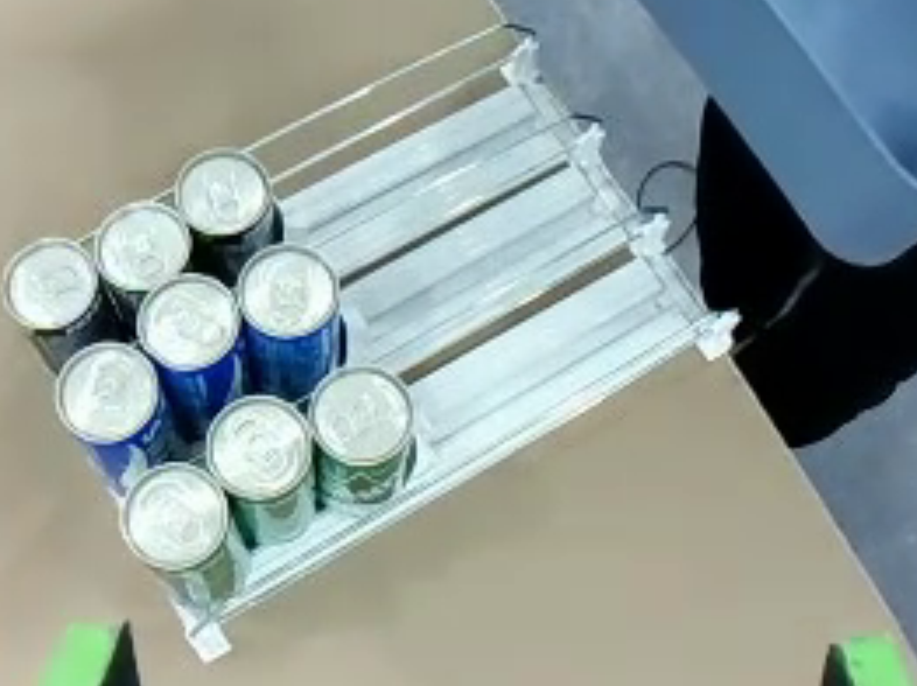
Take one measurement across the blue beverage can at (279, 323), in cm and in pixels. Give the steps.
Physical size ≈ 4.9 cm
Edges: (243, 323), (341, 323)
Size in the image = 341 − 243 = 98 px
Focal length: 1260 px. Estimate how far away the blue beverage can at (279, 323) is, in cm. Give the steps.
Depth = focal length × physical size / size in the image = 1260 × 4.9 / 98 = 63.0 cm
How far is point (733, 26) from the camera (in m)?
0.54
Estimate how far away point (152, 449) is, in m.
0.64
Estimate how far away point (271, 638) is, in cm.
70.5
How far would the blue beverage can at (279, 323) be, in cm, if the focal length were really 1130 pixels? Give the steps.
Depth = focal length × physical size / size in the image = 1130 × 4.9 / 98 = 56.5 cm
